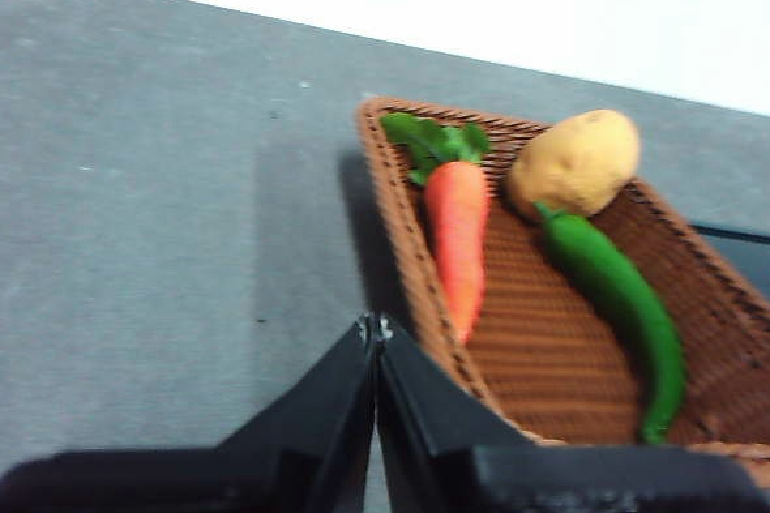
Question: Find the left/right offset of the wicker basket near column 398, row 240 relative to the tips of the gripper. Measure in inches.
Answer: 0.4in to the right

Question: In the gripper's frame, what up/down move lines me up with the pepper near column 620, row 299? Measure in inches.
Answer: 3.4in down

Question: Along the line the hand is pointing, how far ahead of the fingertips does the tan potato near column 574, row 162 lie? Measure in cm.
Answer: 24.9cm

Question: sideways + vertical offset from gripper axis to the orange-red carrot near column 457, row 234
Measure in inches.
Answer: 1.8in to the right / 2.0in down

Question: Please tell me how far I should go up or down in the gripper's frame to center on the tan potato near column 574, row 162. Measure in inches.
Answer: 1.1in down

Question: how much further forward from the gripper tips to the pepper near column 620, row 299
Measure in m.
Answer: 0.176m

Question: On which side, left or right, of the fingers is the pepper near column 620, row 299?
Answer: right

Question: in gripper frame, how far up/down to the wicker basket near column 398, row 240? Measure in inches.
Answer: 1.4in down

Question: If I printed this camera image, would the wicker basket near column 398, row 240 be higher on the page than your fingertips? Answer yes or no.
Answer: yes

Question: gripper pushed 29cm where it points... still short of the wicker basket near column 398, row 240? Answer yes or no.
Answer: no

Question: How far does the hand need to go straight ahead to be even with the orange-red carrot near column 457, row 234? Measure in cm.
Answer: 18.5cm

